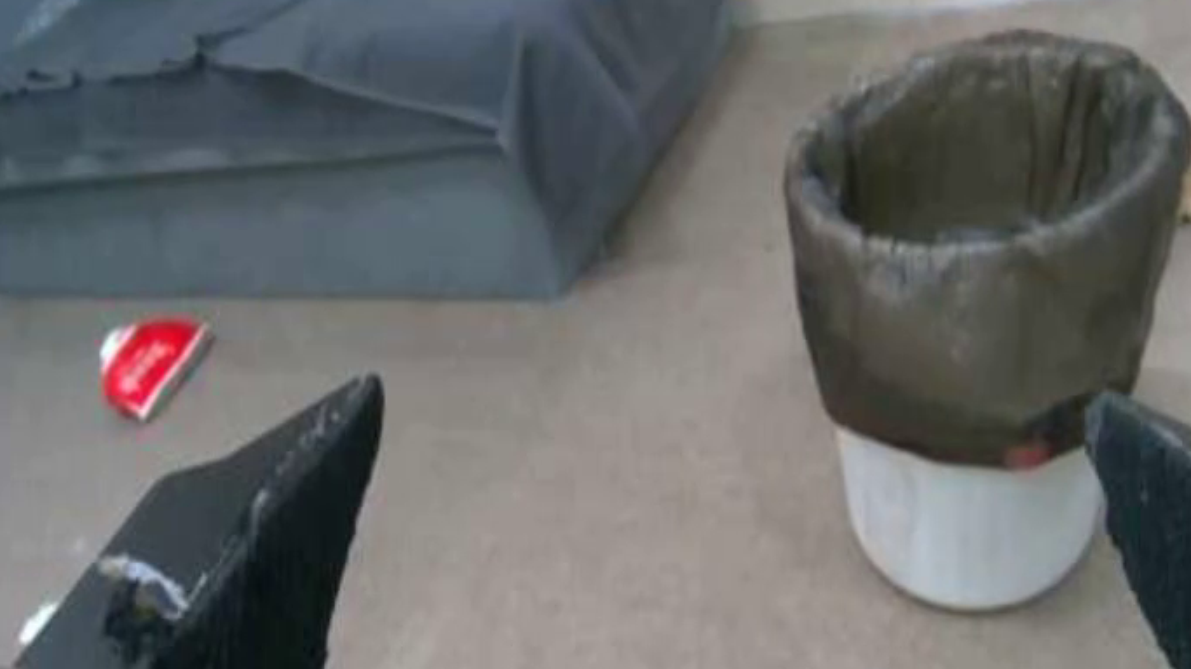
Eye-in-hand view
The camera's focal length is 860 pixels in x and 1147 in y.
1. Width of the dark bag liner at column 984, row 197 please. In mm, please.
229 mm, roughly.
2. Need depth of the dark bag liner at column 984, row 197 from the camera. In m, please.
Somewhere near 0.721 m.
